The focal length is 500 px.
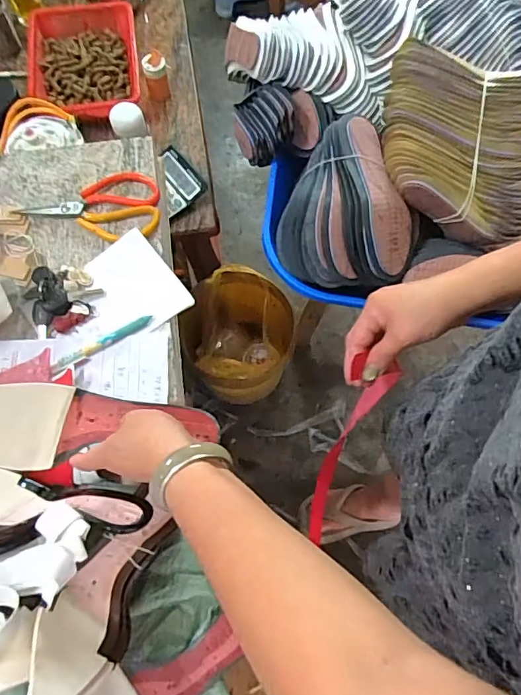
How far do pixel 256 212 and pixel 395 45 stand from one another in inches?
31.05

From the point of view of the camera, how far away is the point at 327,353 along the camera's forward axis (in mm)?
1383

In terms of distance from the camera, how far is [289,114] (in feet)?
2.701

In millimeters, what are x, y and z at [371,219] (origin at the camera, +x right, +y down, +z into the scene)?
(154, -178, 687)

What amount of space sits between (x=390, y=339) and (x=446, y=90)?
18.17 inches

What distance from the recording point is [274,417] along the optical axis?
52.51 inches

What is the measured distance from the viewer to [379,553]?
0.635 m

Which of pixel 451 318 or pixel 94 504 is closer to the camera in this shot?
pixel 451 318

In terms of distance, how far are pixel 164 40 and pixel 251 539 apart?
121.8 cm

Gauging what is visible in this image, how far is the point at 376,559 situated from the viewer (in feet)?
2.077

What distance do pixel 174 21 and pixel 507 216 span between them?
3.214 ft

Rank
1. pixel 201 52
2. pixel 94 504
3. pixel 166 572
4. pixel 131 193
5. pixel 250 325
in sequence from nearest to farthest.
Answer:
pixel 94 504
pixel 166 572
pixel 131 193
pixel 250 325
pixel 201 52

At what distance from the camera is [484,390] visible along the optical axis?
0.995ft

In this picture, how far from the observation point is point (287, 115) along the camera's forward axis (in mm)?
825

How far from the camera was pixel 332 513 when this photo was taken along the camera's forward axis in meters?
1.180

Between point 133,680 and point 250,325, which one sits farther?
point 250,325

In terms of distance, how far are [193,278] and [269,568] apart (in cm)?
93.2

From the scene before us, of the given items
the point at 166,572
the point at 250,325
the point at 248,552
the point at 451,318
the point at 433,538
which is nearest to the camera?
the point at 248,552

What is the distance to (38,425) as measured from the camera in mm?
490

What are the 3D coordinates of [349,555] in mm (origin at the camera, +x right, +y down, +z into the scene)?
(235, 547, 1306)

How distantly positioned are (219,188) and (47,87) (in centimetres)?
67.1

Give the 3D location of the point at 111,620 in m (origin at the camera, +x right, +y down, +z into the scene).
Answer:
(-0.140, 0.256, 0.466)

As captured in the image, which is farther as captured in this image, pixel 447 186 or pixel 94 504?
pixel 447 186
